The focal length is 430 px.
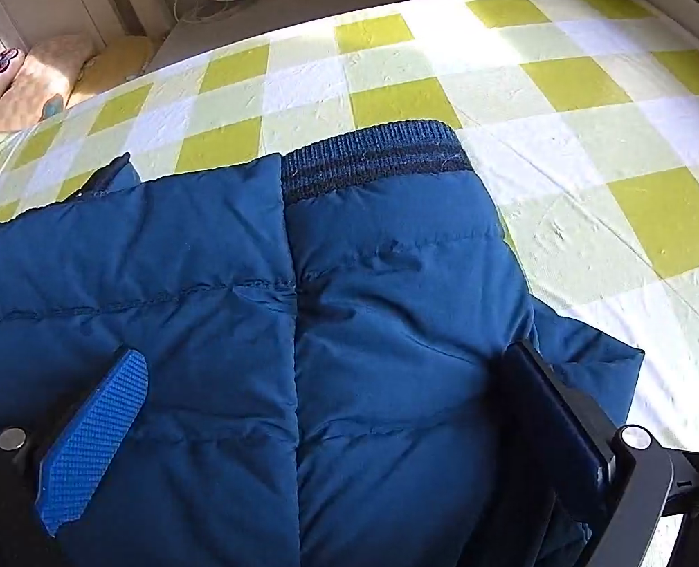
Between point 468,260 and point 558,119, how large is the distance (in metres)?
0.141

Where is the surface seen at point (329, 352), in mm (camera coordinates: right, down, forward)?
(-5, 18, 109)

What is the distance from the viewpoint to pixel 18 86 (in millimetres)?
684

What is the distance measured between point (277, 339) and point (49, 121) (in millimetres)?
431

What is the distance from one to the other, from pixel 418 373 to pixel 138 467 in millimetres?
79

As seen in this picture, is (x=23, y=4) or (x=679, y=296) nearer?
(x=679, y=296)

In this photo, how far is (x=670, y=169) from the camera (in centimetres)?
16.6

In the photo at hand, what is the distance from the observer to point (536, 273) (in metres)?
0.157

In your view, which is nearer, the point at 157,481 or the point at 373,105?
the point at 157,481

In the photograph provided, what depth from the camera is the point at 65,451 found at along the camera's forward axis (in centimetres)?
6.6

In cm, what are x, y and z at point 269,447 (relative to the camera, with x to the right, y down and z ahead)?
(-1.9, 4.1, 9.9)

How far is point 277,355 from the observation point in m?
0.110

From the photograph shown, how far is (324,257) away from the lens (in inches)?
4.81

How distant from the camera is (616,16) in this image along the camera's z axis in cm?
25.2

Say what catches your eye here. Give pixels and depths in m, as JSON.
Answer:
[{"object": "jacket", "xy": [295, 326], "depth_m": 0.115}]

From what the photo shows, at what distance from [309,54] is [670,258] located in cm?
27.5

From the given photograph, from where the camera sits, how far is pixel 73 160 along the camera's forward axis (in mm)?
288

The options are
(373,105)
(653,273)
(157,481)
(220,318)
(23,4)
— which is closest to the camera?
(157,481)
